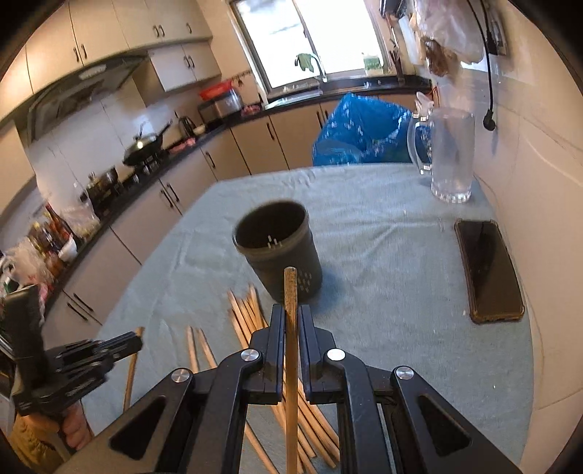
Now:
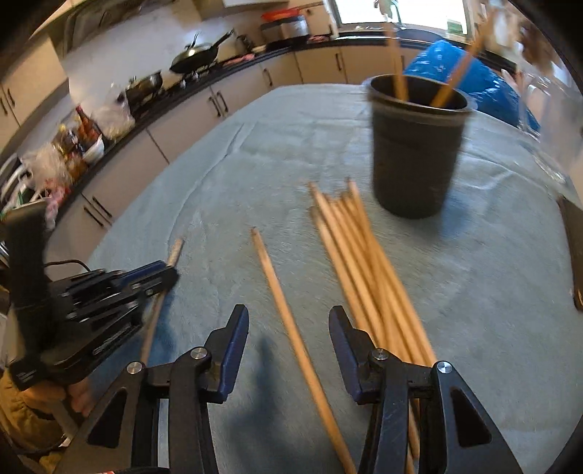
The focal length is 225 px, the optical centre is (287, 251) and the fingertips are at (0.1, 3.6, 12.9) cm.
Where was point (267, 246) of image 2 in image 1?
[206, 339]
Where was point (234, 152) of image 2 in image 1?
[180, 264]
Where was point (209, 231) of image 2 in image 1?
[172, 332]
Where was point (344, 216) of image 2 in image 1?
[248, 313]
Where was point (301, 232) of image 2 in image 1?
[224, 328]
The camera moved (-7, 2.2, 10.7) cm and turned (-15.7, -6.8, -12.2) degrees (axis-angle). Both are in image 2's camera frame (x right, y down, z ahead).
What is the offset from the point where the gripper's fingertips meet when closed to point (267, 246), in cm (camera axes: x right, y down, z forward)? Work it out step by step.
Match in image 1: (206, 339)
Lens distortion: too large to triangulate
Estimated depth ≈ 19.0 cm
Right of the camera = (x - centre x) * depth / focal length = (267 - 287) * 19.0 / 225 = -1.7 cm
Down from the camera = (y - centre y) * depth / focal length = (246 - 251) * 19.0 / 225 = -0.4 cm
Offset = (right, down, depth) - fingertips = (-1.7, -0.4, 19.0) - (0.1, 3.6, 12.9) = (-1.8, -4.0, 6.1) cm
Is that point where the fingertips would close? no
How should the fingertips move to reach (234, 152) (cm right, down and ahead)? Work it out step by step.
Match in image 1: (180, 264)
Lens distortion: too large to triangulate
Estimated depth ≈ 30.4 cm
Right of the camera ≈ -8.0 cm
Down from the camera ≈ -14.8 cm
Offset = (right, down, depth) - fingertips = (-8.0, -14.8, 30.4) - (0.1, 3.6, 12.9) = (-8.1, -18.4, 17.5) cm
Is that point where the fingertips would close? no
